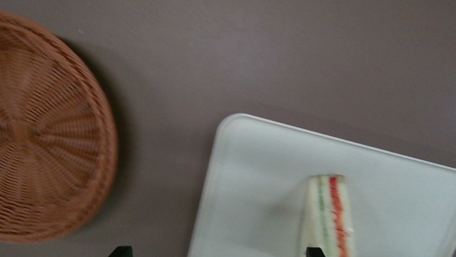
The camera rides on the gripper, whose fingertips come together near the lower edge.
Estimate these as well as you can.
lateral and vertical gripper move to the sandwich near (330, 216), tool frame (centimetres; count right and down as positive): (+12.5, +6.0)
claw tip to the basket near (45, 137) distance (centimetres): 36.5
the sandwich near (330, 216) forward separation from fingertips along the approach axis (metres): 0.207
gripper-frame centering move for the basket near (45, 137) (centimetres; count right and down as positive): (-26.1, -3.9)
